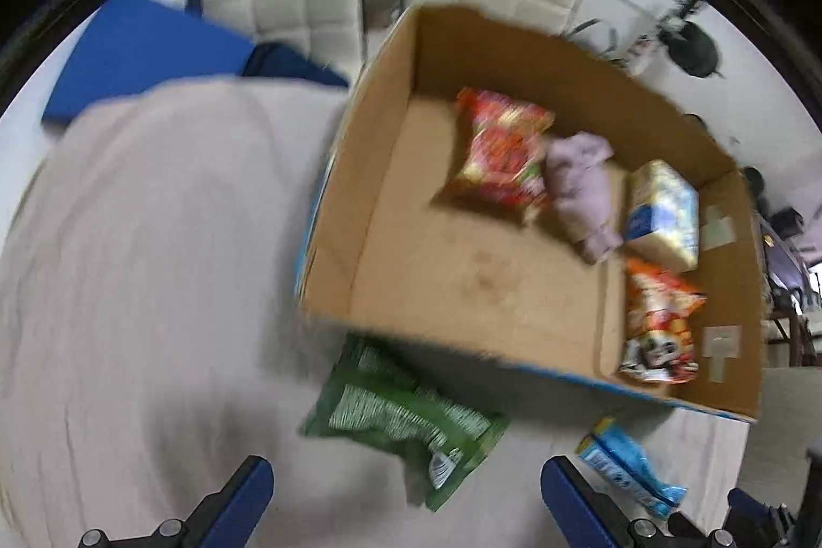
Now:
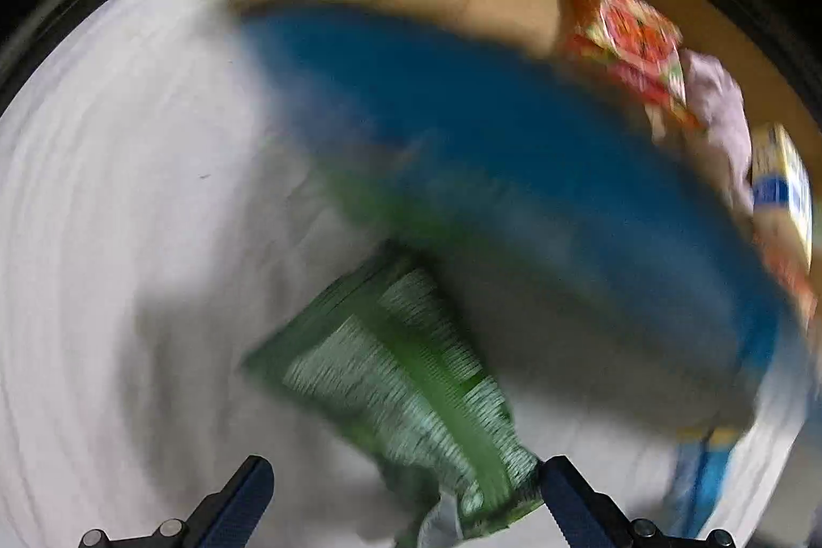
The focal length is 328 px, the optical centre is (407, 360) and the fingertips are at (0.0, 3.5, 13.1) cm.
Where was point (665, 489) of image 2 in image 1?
[592, 464]
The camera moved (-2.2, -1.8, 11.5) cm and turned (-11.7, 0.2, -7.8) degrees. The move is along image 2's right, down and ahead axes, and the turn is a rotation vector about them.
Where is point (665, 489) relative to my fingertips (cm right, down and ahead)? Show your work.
In image 1: (592, 464)
Lens distortion: too large to triangulate
Estimated depth ≈ 14.3 cm
Right of the camera ≈ 15.9 cm
Down from the camera ≈ 8.0 cm
From the fingertips = (right, down, depth) - fingertips = (15.9, 8.0, 14.3) - (0.0, 3.5, 13.1) = (15.9, 4.5, 1.2) cm
Would closing now pinch that exact spot? no
